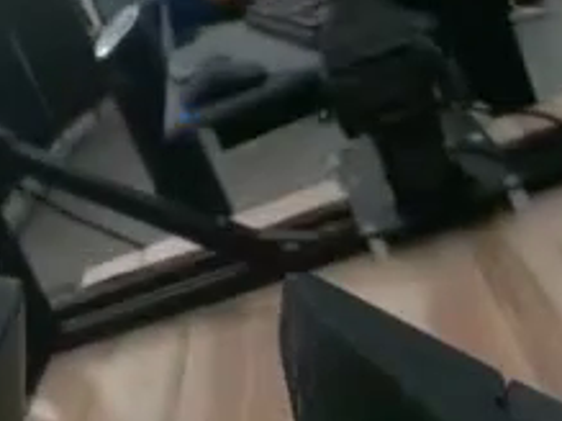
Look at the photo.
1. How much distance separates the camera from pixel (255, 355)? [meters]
Around 0.634 meters.
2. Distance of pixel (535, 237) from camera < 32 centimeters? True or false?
False
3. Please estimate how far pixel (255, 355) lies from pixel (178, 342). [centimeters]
I'd say 9.0 centimeters.
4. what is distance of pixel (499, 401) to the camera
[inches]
The camera is 3.0 inches from pixel (499, 401).
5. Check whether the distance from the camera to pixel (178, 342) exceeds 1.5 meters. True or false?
False
